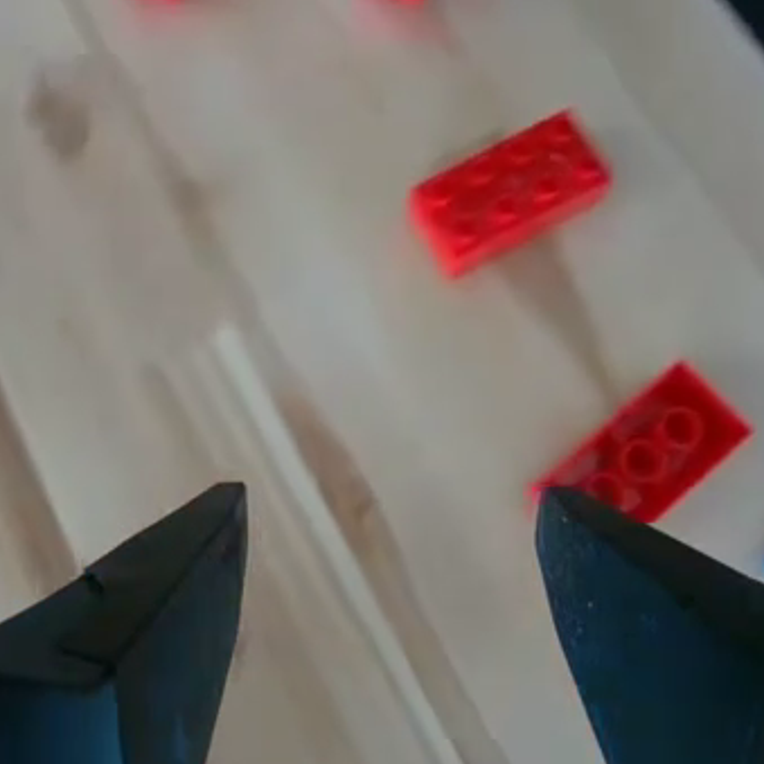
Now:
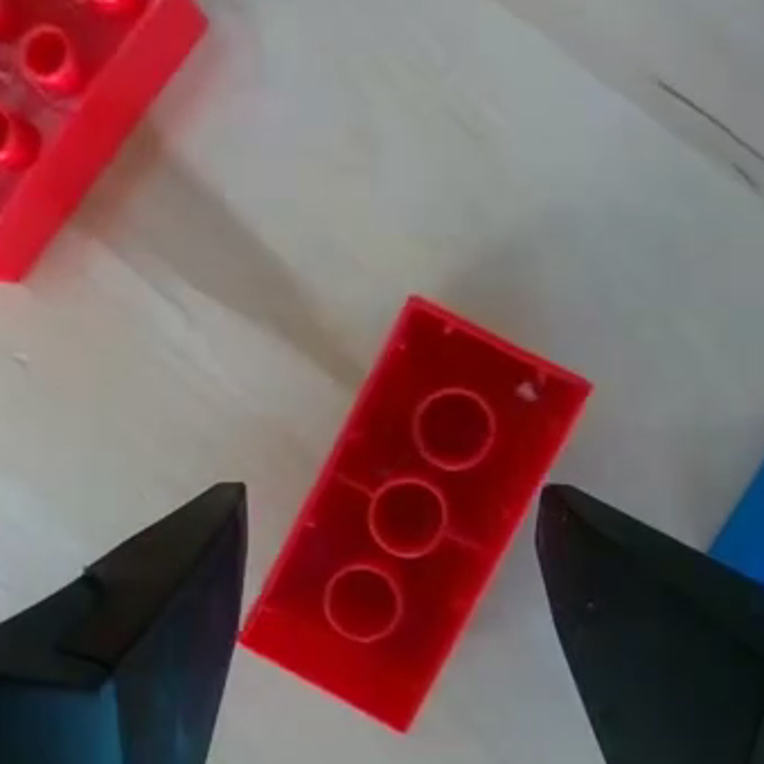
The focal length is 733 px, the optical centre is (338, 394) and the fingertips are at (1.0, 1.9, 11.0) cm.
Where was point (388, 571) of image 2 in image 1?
[626, 482]
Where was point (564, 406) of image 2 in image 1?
[737, 435]
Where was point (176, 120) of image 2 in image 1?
[568, 233]
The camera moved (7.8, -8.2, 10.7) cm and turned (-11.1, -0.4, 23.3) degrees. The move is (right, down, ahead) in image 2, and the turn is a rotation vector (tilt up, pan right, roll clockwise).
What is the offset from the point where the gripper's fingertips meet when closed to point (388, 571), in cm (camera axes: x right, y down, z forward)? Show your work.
Match in image 1: (626, 482)
Lens distortion: small
Without the rotation = (626, 482) rotated by (11.1, 0.4, -23.3) degrees = (618, 219)
Disparity in y = 219 − 571 = -352 px
Pixels from centre = 219 − 394 = -175 px
Depth = (focal length × move down − pixels from centre × move ahead) ÷ disparity = (733 × (-8.2) − (-175) × 10.7) ÷ (-352) = (-6010.6 − (-1872.5)) ÷ (-352) = -4138.1 ÷ (-352) = 11.8 cm
Right of the camera = (x − centre x) × depth ÷ focal length = (388 − 338) × 11.8 ÷ 733 = 0.8 cm
Down from the camera = (y − centre y) × depth ÷ focal length = (571 − 394) × 11.8 ÷ 733 = 2.8 cm
Offset = (right, down, depth) − fingertips = (0.8, 2.8, 11.8) − (1.0, 1.9, 11.0) = (-0.2, 0.9, 0.8) cm
Between the fingers? maybe
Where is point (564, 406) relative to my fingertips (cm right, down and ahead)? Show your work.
Match in image 1: (737, 435)
Lens distortion: small
Without the rotation = (737, 435) rotated by (11.1, 0.4, -23.3) degrees = (709, 127)
Disparity in y = 127 − 406 = -279 px
Pixels from centre = 127 − 394 = -267 px
Depth = (focal length × move down − pixels from centre × move ahead) ÷ disparity = (733 × (-8.2) − (-267) × 10.7) ÷ (-279) = (-6010.6 − (-2856.9)) ÷ (-279) = -3153.7 ÷ (-279) = 11.3 cm
Right of the camera = (x − centre x) × depth ÷ focal length = (564 − 338) × 11.3 ÷ 733 = 3.5 cm
Down from the camera = (y − centre y) × depth ÷ focal length = (406 − 394) × 11.3 ÷ 733 = 0.2 cm
Offset = (right, down, depth) − fingertips = (3.5, 0.2, 11.3) − (1.0, 1.9, 11.0) = (2.5, -1.7, 0.3) cm
Between the fingers? maybe
